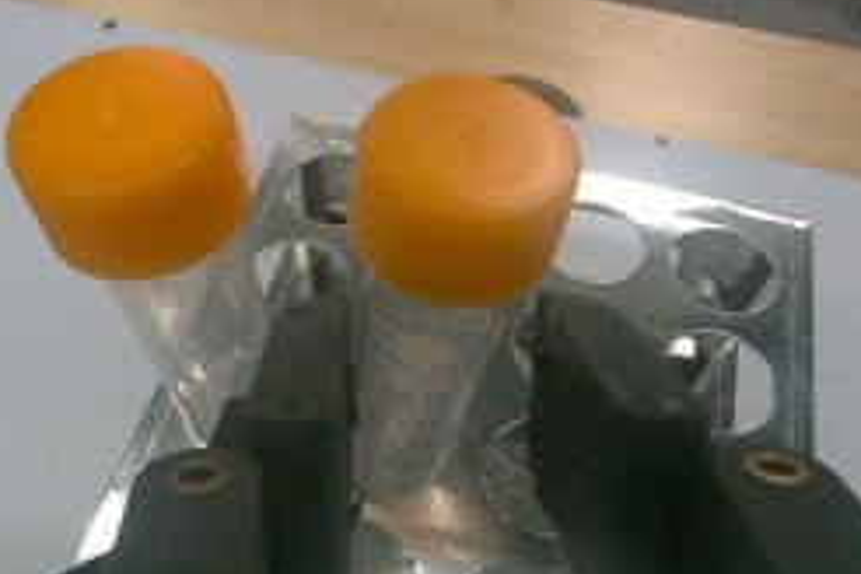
the orange-capped tube @ (467,152)–the orange cap @ (127,162) distance ... 1.2 inches.
the orange cap @ (127,162)_width ... 0.8 inches.
